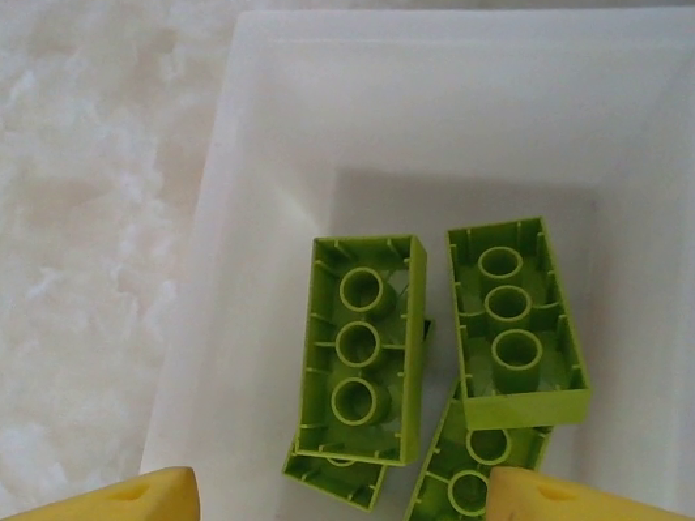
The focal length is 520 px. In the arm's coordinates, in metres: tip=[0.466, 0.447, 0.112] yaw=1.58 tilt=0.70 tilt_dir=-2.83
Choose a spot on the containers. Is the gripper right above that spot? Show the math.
Containers: at (222, 308)
Going straight down, the gripper lands at: (383, 468)
Gap right in the image ≈ -0.037 m
Gap up in the image ≈ 0.039 m
Image right, in the arm's axes = (cos(yaw), sin(yaw)) = (cos(1.58), sin(1.58)) = (-0.009, 1.000)
Image up, in the arm's axes = (-sin(yaw), cos(yaw)) = (-1.000, -0.009)
Move = gap right * image right + gap up * image up = -0.037 * (-0.009, 1.000) + 0.039 * (-1.000, -0.009) = (-0.039, -0.037) m
Goal = tip + move = (0.466, 0.447) + (-0.039, -0.037) = (0.427, 0.410) m
Length of the move = sqrt((-0.039)^2 + (-0.037)^2) = 0.054 m
Lined up (within 0.02 m)? 0.054 >= 0.02, so no
